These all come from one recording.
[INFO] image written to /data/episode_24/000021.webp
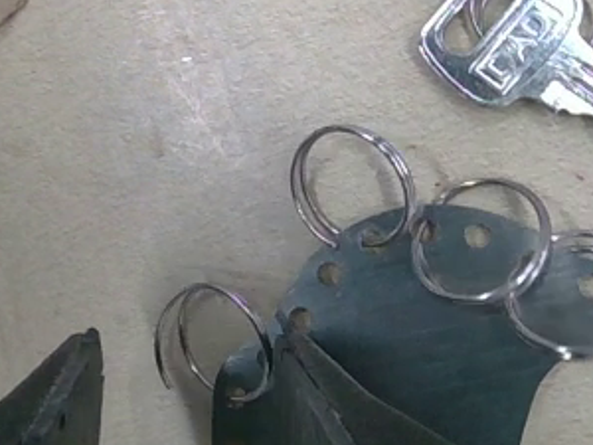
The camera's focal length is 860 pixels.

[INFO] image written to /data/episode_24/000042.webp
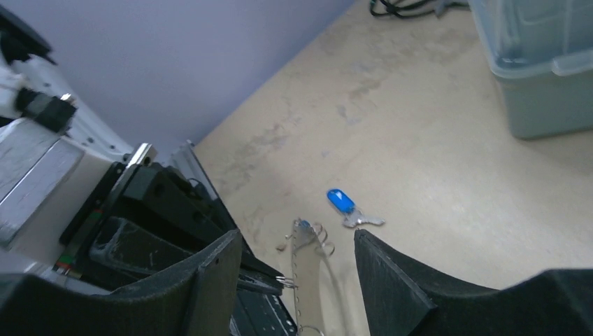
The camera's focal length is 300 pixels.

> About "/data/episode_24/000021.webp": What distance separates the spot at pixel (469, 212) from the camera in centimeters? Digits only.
15.0
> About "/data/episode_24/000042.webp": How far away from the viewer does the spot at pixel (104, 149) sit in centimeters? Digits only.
39.1
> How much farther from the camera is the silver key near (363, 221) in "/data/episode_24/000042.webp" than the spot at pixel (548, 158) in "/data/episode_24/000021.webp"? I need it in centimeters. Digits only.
22.4
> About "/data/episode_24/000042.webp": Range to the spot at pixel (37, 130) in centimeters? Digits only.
11.1
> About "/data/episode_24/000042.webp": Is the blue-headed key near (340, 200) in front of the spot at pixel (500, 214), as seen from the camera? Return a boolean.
False
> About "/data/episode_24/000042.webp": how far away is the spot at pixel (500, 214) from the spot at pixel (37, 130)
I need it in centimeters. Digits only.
35.6
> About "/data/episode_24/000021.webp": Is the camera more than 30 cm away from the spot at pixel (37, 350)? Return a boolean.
False
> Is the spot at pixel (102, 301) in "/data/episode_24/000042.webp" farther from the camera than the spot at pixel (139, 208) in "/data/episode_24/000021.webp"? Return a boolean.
False
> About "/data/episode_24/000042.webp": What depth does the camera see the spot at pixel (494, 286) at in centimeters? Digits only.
26.8
